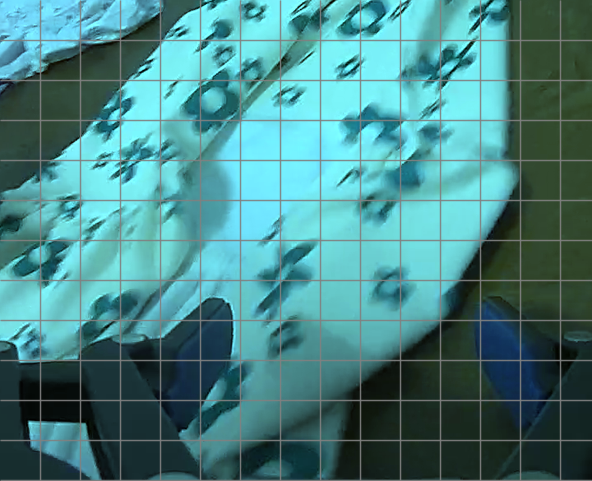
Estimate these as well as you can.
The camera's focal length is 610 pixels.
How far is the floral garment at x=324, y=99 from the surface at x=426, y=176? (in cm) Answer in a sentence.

The 3D distance between the floral garment at x=324, y=99 and the surface at x=426, y=176 comes to 8.3 centimeters.

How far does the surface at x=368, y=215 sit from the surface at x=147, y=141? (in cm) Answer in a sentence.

The estimated distance from the surface at x=368, y=215 to the surface at x=147, y=141 is 14.4 centimeters.

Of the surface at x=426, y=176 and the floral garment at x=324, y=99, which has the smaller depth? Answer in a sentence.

Between the surface at x=426, y=176 and the floral garment at x=324, y=99, the lens is nearest to the surface at x=426, y=176.

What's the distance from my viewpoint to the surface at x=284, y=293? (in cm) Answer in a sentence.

In this image, the depth of the surface at x=284, y=293 is roughly 21.1 centimeters.

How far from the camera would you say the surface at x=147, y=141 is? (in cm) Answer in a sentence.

From the lens, the surface at x=147, y=141 is about 31.0 centimeters away.

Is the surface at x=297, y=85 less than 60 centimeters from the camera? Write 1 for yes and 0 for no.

1

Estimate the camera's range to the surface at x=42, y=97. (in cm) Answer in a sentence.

The surface at x=42, y=97 has a depth from the camera of 42.1 centimeters.

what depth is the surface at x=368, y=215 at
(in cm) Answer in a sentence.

The camera sees the surface at x=368, y=215 at a depth of 21.9 centimeters.

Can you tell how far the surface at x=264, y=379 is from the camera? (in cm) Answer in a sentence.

The photo places the surface at x=264, y=379 at a depth of 19.1 centimeters.

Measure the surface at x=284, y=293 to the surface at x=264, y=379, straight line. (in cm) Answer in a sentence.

A string stretched from the surface at x=284, y=293 to the surface at x=264, y=379 would measure 3.3 centimeters.

